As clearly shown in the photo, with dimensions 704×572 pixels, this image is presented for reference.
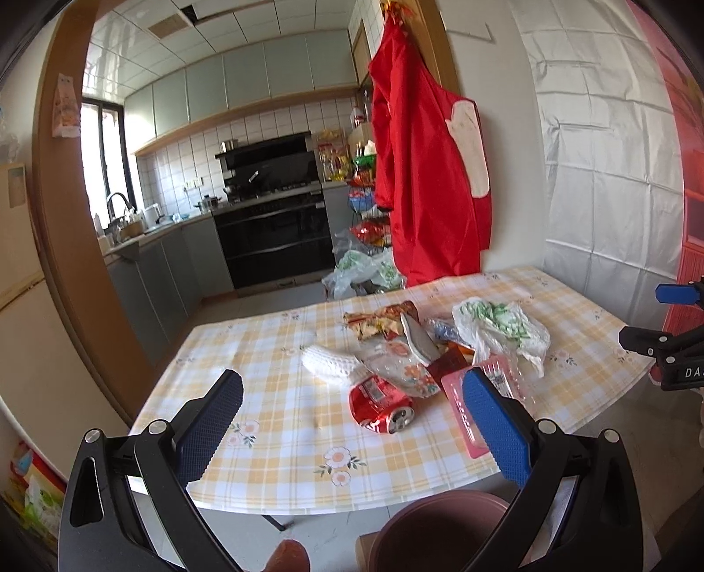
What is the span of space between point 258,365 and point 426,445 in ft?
1.328

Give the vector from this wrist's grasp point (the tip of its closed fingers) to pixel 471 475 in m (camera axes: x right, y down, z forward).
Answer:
(0.165, 0.216, 0.150)

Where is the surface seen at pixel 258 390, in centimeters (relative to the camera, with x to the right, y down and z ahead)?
(-18.6, 20.1, 50.4)

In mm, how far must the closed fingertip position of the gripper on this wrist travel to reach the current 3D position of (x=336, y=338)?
520

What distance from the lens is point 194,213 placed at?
2.184 m

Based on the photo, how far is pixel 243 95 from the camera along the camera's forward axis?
172.3 centimetres

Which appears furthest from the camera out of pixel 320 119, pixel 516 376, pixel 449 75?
pixel 320 119

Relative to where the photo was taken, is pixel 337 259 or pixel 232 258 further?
pixel 232 258

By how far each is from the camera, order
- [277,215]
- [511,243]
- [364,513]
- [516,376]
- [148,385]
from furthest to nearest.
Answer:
[277,215], [148,385], [511,243], [364,513], [516,376]

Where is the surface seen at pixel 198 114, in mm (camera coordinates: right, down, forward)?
(-1330, -1562, 1712)

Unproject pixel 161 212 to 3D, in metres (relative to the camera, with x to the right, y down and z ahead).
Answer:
(-1.954, -0.827, 2.226)

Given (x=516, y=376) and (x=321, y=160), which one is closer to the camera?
(x=516, y=376)

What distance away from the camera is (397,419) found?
1.188ft

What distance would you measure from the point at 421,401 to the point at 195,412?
41.5 cm

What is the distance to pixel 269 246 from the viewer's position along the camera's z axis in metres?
2.101

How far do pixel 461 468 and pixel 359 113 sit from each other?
2299 mm

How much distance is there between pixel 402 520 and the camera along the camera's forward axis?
32.2 cm

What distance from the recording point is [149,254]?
140.8 cm

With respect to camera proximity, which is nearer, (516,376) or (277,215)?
(516,376)

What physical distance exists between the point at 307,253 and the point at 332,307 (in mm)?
1457

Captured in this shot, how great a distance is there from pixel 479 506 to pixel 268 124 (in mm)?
2875

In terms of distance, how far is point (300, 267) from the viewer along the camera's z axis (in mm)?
2218

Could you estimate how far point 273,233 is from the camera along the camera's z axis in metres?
2.062

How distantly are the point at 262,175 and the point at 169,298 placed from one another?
4.454 feet

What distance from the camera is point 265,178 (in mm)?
2246

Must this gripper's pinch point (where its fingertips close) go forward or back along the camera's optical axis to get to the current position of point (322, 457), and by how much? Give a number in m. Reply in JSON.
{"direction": "forward", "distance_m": 0.221}

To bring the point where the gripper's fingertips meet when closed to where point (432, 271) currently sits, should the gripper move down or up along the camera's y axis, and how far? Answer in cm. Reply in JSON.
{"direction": "up", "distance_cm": 10.1}
